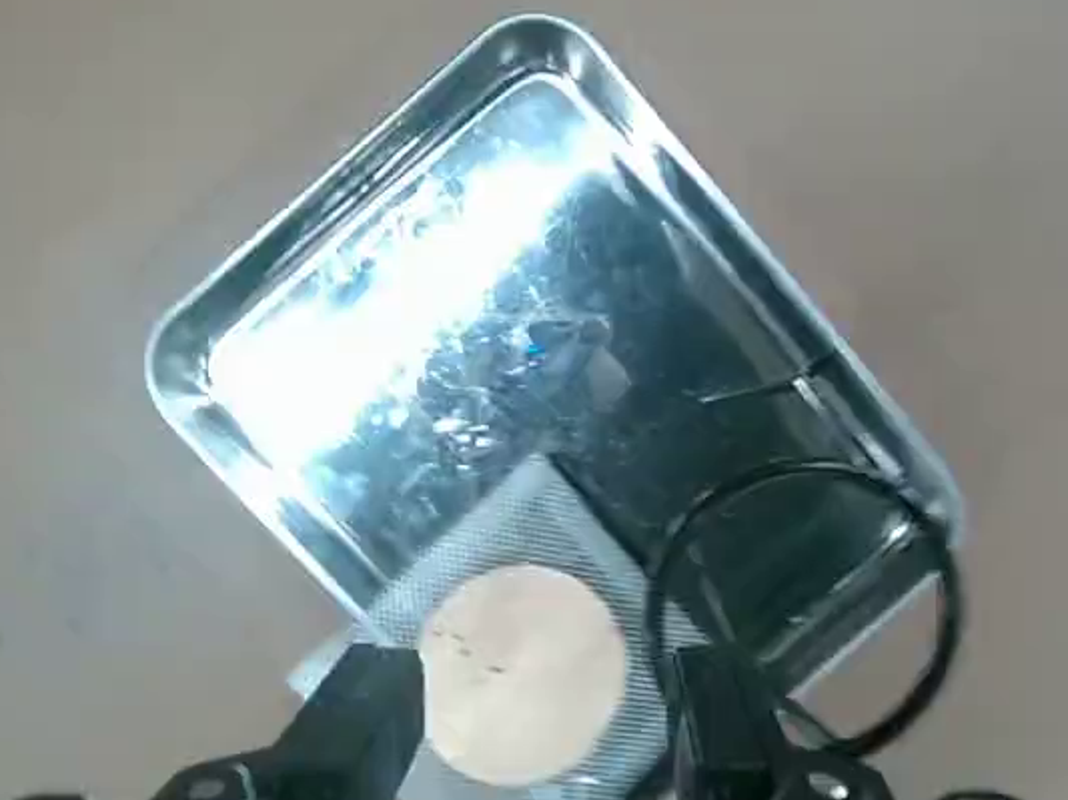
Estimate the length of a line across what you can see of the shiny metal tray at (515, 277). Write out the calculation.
Actual size ≈ 20.8 cm
Edges: (342, 603), (762, 243)
Size in the image = √((762 - 342)² + (603 - 243)²) = 553 px
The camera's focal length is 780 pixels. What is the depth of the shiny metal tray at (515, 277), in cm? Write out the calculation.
Distance from the camera = focal length · actual size / size in the image = 780 · 20.8 / 553 = 29.3 cm
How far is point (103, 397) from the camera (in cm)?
29.5
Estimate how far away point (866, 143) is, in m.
0.30
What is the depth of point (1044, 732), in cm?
33.6
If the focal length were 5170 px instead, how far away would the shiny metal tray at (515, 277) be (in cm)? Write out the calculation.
Distance from the camera = focal length · actual size / size in the image = 5170 · 20.8 / 553 = 194.5 cm
